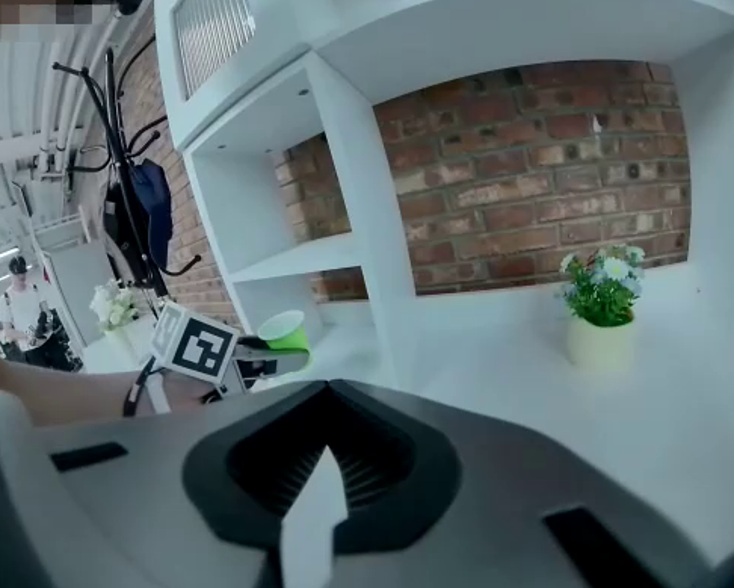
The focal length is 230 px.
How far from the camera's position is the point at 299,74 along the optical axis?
0.19 metres

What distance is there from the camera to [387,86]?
30.7cm

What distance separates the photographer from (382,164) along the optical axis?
0.36 meters

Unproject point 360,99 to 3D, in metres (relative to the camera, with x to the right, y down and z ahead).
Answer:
(0.000, -0.313, 0.293)

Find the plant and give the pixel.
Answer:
(601, 300)

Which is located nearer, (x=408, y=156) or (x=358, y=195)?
(x=358, y=195)

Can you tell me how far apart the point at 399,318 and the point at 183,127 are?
47.5 centimetres

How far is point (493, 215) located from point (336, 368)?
0.48 m

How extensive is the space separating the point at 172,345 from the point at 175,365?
21 millimetres

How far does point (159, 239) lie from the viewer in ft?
1.30

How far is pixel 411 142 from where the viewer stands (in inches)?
17.69

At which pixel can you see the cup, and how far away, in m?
[286, 328], 0.339 m

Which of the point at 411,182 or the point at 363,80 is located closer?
the point at 363,80

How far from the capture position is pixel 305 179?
554mm

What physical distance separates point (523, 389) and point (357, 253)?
1.070 ft

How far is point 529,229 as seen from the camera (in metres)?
0.46

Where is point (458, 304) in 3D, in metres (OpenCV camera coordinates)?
(0.201, 0.025, 0.497)

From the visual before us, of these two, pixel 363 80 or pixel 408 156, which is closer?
pixel 363 80

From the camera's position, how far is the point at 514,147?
39.7 cm
